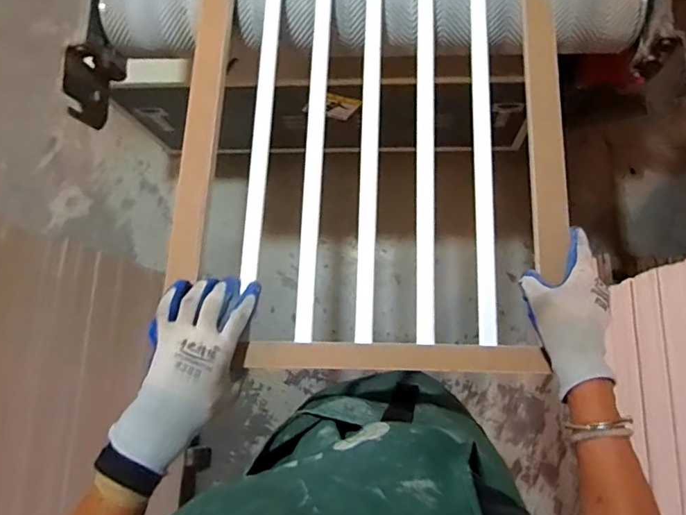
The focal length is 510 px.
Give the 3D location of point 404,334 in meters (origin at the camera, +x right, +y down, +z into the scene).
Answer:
(0.071, 0.087, 0.572)

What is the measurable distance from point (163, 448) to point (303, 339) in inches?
6.83

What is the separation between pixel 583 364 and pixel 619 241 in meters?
1.179

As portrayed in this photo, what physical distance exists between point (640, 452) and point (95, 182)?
1.806m

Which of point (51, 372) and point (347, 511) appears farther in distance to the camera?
point (51, 372)

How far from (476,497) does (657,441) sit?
0.970 m

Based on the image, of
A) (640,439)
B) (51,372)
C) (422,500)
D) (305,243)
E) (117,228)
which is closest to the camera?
(422,500)

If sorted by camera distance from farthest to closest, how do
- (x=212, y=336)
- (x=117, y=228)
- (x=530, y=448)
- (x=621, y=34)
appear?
(x=117, y=228), (x=530, y=448), (x=621, y=34), (x=212, y=336)

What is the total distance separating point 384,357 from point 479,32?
0.440 metres

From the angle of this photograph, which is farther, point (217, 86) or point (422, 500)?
point (217, 86)

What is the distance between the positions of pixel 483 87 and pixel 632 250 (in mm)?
1082

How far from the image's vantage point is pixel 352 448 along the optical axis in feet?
1.266

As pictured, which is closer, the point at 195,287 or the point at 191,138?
the point at 195,287

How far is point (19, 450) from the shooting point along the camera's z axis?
31.10 inches

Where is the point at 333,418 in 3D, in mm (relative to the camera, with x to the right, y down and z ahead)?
(-9, 177, 565)

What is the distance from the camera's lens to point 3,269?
0.748 m

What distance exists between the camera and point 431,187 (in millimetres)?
610

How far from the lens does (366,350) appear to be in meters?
0.570

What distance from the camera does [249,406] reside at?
1.574m

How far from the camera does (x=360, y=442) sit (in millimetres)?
390

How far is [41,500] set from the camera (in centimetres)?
83.1

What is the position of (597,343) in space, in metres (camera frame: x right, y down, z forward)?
(0.252, 0.085, 0.484)

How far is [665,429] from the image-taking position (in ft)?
3.289
